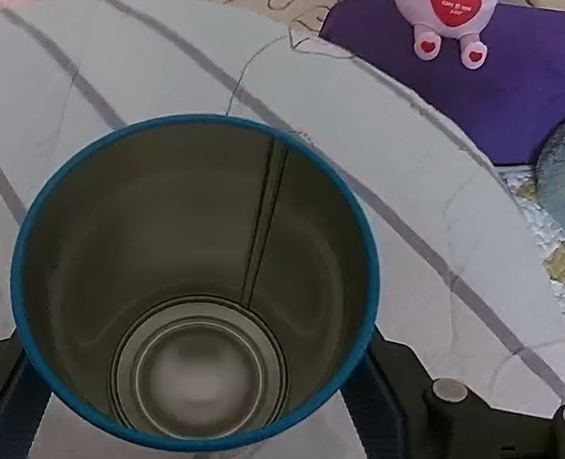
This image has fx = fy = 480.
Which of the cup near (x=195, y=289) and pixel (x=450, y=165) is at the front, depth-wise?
cup near (x=195, y=289)
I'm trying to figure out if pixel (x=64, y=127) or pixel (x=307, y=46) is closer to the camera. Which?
pixel (x=64, y=127)
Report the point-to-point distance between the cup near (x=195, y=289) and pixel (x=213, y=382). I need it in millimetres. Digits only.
30
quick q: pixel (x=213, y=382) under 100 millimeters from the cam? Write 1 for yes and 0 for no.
0
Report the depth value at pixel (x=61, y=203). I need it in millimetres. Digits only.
90
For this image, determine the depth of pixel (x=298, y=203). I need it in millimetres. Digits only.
110
